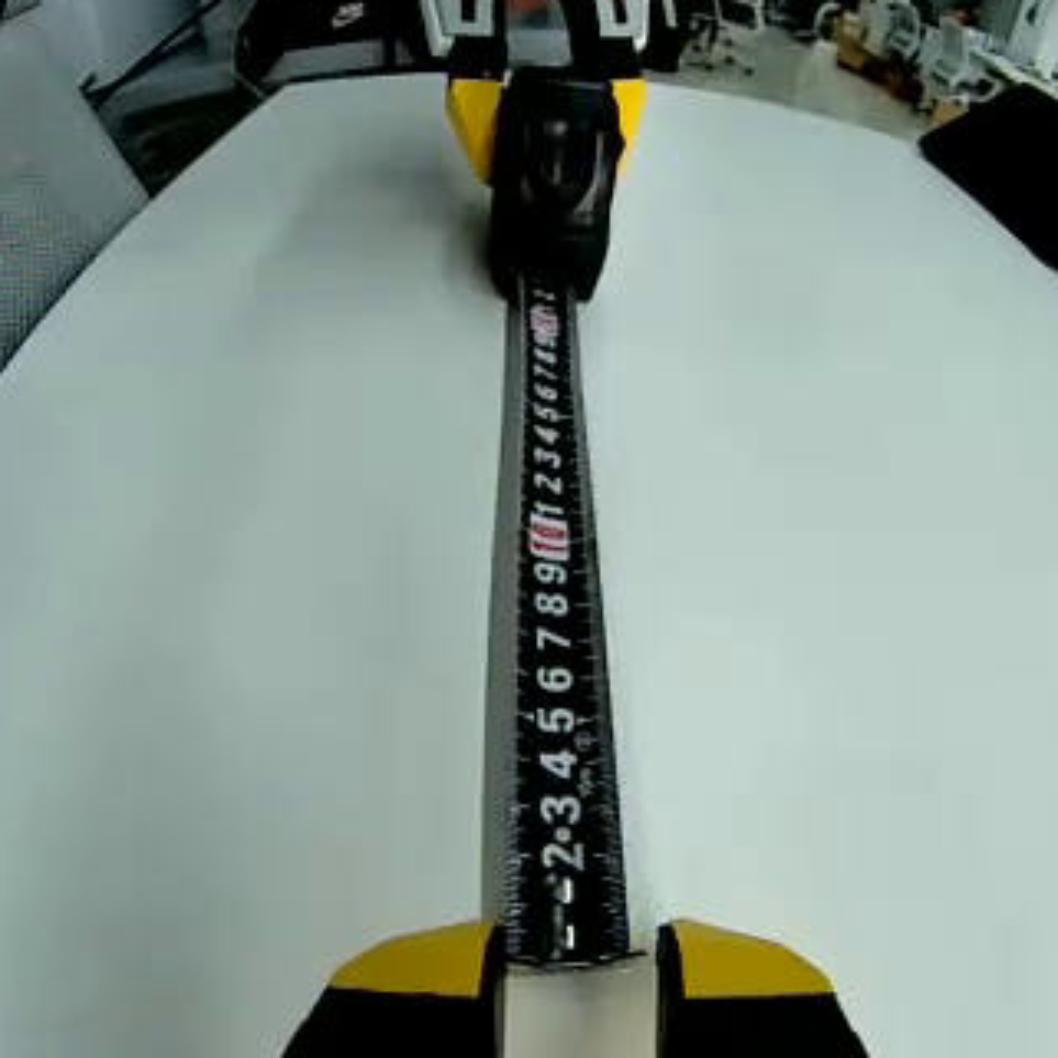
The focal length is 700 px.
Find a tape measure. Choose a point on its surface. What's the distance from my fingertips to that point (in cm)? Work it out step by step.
Where the fingertips would meet: at (601, 897), depth: about 12.5 cm
Tape measure: at (561, 911), depth: about 12.3 cm
Forward = object depth - fingertip depth = 12.3 - 12.5 = -0.2 cm
Right of the fingertips: about -0.8 cm
Down from the fingertips: about 0.2 cm
Total distance = sqrt(forward^2 + right^2 + down^2) = sqrt((-0.2)^2 + (-0.8)^2 + 0.2^2) = 0.8 cm
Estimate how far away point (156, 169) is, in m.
1.157
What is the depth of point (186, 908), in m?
0.120
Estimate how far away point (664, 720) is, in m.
0.158
